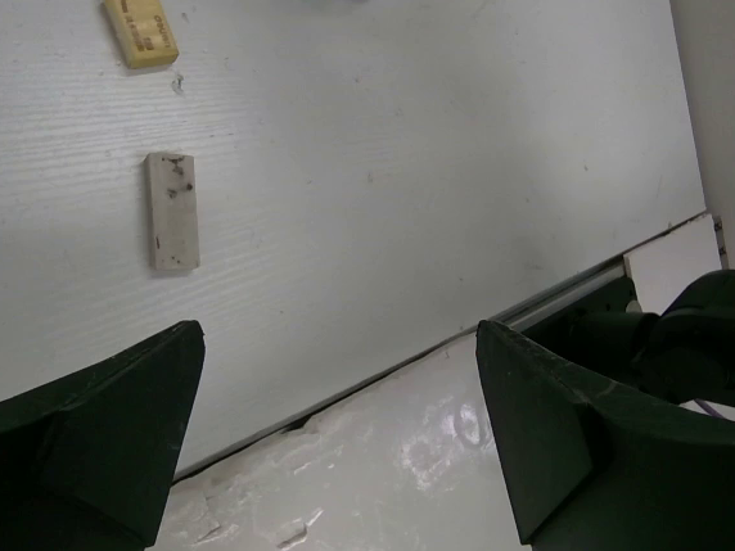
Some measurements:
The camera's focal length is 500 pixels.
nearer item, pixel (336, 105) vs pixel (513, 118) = pixel (336, 105)
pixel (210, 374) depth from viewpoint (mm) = 248
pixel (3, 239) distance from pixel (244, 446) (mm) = 149
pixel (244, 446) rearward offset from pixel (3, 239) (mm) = 62
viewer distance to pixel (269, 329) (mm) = 268
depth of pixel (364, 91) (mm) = 310
